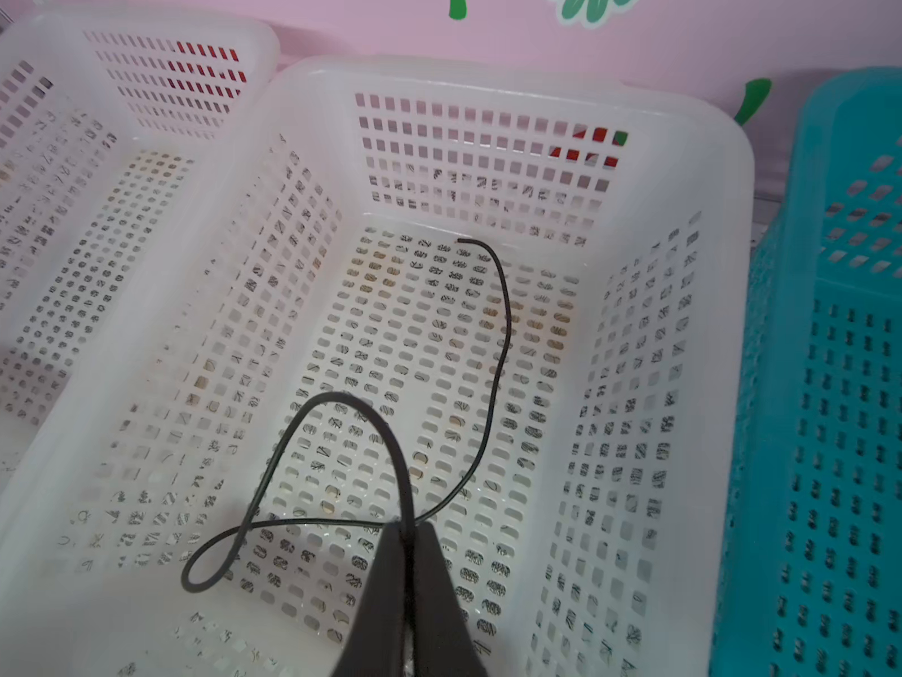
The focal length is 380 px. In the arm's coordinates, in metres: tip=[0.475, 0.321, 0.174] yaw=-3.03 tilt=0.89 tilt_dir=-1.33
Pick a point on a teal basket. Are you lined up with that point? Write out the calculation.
Teal basket: at (839, 576)
Spot straight below the gripper: (411, 548)
Error right in the picture ≈ 0.200 m
Error up in the picture ≈ -0.019 m
Picture right, in the arm's axes = (cos(yaw), sin(yaw)) = (cos(-3.03), sin(-3.03)) = (-0.994, -0.111)
Picture up, in the arm's axes = (-sin(yaw), cos(yaw)) = (0.111, -0.994)
Move = error right × picture right + error up × picture up = 0.200 × (-0.994, -0.111) + (-0.019) × (0.111, -0.994) = (-0.201, -0.003) m
Goal = tip + move = (0.475, 0.321) + (-0.201, -0.003) = (0.274, 0.318) m
Distance to move = √((-0.201)² + (-0.003)²) = 0.201 m
Lined up (within 0.02 m)? 0.201 ≥ 0.02, so no
